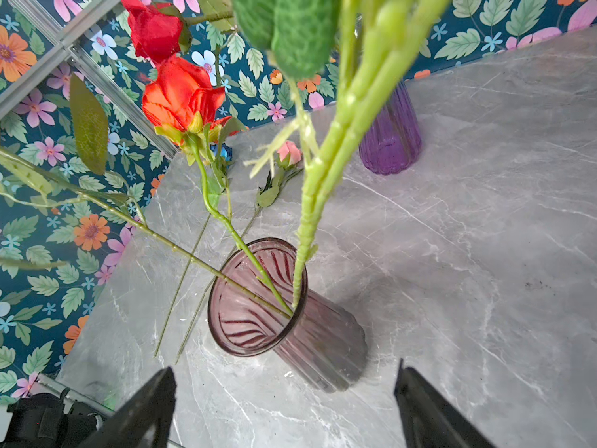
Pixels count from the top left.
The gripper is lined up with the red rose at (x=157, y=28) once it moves 121 millimeters left and 134 millimeters up.
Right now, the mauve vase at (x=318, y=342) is 177 millimeters from the gripper tips.
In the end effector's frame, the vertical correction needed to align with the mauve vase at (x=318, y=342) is 122 millimeters down.
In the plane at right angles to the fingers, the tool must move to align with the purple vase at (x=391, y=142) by 180 millimeters right and 9 millimeters up.
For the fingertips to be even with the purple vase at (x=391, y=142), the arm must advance 384 millimeters.
